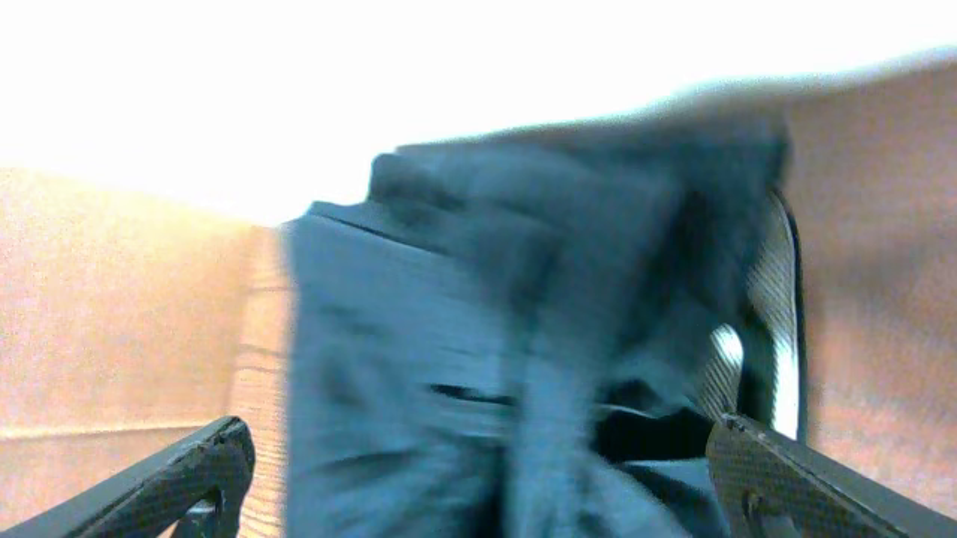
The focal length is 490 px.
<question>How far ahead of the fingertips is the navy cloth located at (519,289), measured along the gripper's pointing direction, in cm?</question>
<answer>13.0</answer>
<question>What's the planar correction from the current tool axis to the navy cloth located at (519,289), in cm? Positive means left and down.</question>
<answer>-1.8, 3.6</answer>
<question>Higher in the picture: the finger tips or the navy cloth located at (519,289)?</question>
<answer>the navy cloth located at (519,289)</answer>
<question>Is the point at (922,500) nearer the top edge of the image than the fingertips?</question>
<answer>no</answer>
